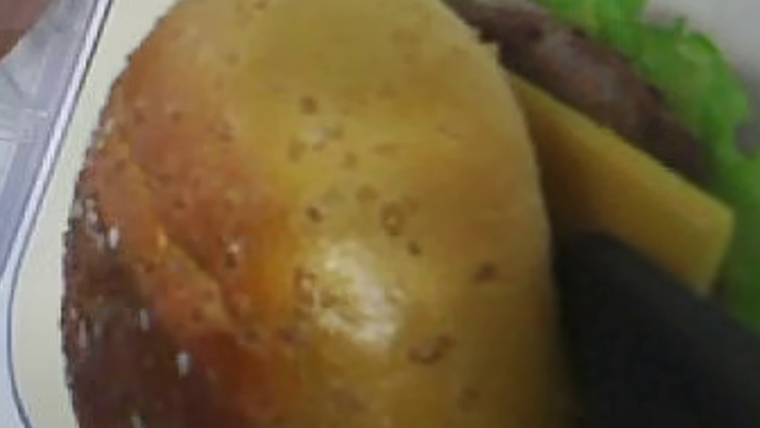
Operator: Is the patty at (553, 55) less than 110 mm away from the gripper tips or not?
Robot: yes
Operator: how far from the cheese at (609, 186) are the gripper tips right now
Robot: Distance is 42 mm.
